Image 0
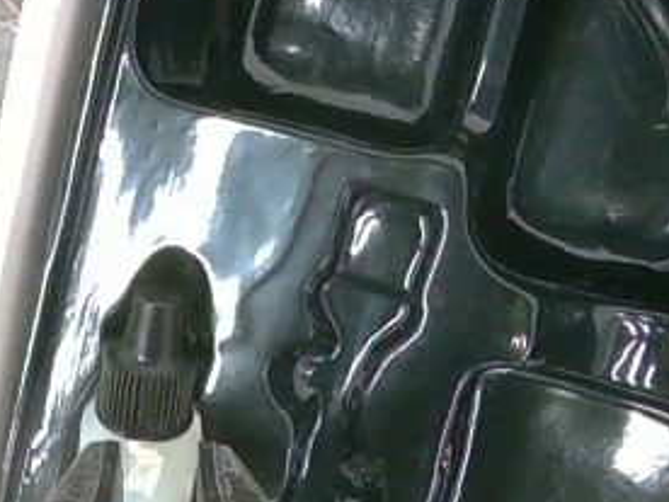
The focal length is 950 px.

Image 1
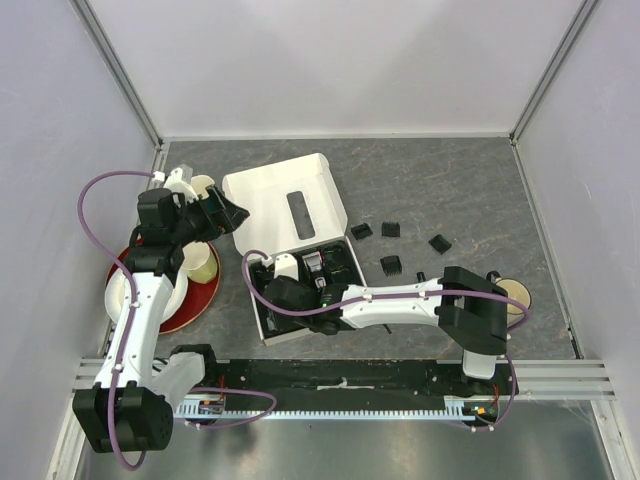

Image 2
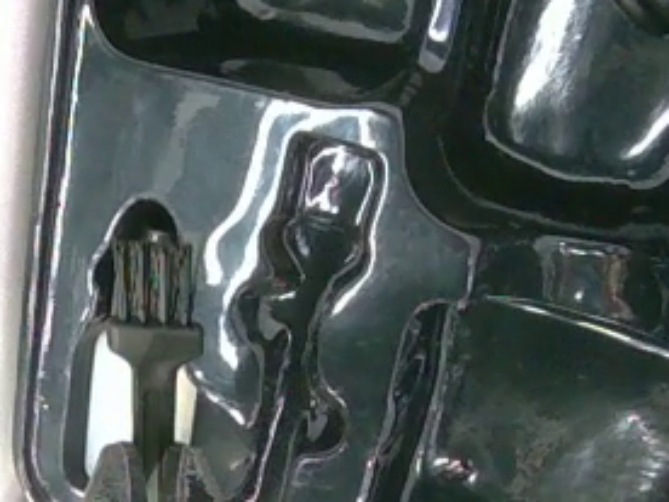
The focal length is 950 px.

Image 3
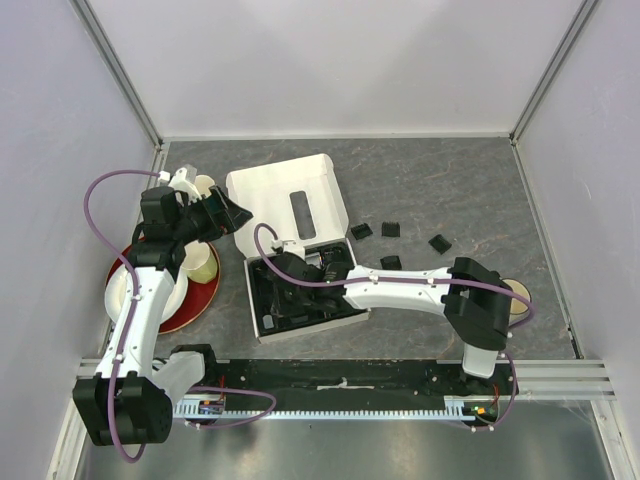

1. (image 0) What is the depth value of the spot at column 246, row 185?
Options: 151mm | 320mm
151mm
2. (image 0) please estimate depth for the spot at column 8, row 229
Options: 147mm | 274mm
147mm
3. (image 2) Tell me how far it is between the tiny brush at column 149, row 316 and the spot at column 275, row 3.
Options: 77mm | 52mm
77mm
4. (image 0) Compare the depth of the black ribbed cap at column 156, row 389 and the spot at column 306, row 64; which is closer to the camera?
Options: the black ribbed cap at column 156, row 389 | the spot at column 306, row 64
the black ribbed cap at column 156, row 389
